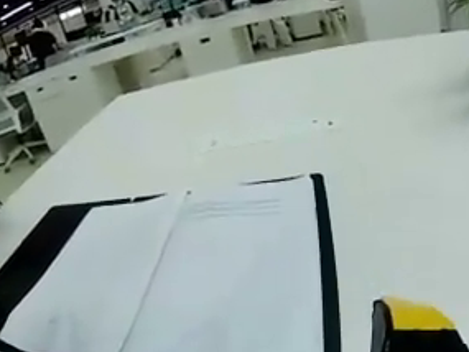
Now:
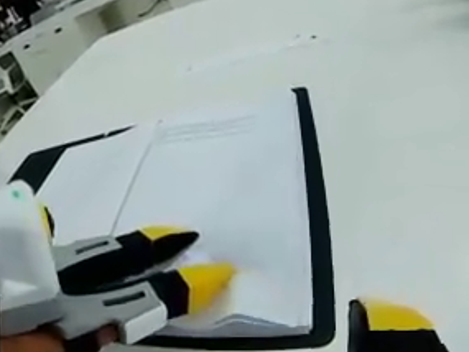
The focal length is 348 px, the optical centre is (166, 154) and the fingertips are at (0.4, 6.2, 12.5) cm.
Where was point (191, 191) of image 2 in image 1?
[219, 268]
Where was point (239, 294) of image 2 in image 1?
out of view
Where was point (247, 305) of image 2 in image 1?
out of view
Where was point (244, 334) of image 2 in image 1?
out of view
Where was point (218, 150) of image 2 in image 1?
[242, 229]
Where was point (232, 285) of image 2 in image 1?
[254, 348]
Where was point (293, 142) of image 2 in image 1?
[310, 226]
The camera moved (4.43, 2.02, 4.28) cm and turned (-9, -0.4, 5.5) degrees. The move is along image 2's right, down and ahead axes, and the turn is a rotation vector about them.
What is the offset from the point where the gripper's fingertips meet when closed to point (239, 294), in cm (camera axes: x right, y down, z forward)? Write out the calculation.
In image 1: out of view, so can't triangulate
Estimated depth ≈ 22.3 cm
Right of the camera ≈ 5.0 cm
Down from the camera ≈ 9.6 cm
From the fingertips = (right, down, depth) - fingertips = (5.0, 9.6, 22.3) - (0.4, 6.2, 12.5) = (4.6, 3.4, 9.8) cm
Between the fingers? no
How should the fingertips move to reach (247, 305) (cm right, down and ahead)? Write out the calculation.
In image 1: out of view, so can't triangulate
Estimated depth ≈ 21.3 cm
Right of the camera ≈ 5.4 cm
Down from the camera ≈ 10.1 cm
From the fingertips = (right, down, depth) - fingertips = (5.4, 10.1, 21.3) - (0.4, 6.2, 12.5) = (5.0, 3.9, 8.8) cm
Between the fingers? no
